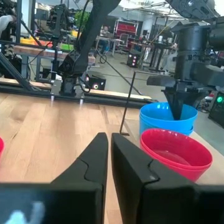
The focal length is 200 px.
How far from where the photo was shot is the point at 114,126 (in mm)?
608

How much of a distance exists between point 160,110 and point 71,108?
0.295 metres

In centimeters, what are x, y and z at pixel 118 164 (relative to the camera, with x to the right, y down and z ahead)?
(0.3, 2.2, 8.8)

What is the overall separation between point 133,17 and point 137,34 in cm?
32.8

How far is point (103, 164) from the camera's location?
0.232 ft

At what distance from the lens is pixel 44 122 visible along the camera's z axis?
0.542 metres

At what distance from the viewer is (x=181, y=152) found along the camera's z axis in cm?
43.8

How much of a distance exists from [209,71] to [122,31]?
4054mm

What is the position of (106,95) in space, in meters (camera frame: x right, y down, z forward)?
(-0.026, -0.069, 0.809)

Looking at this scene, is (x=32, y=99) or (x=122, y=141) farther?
(x=32, y=99)

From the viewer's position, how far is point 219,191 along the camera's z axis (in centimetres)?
3.6

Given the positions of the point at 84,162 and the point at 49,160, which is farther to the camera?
the point at 49,160

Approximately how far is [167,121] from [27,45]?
1.699 meters

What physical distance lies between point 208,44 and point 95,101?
421 mm

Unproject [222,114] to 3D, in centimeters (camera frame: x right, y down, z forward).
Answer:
(153.5, 3.8, 299.2)

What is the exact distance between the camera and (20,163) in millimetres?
371

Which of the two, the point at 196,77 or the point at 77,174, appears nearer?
the point at 77,174

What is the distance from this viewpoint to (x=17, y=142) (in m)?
0.431

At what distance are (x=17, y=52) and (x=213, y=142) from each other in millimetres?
2325

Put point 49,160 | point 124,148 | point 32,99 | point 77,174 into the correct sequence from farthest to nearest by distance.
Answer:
point 32,99
point 49,160
point 124,148
point 77,174

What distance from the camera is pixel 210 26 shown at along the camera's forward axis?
44.5 cm

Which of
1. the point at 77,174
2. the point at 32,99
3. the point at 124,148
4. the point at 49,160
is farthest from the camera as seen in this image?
the point at 32,99

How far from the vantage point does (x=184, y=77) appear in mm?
462
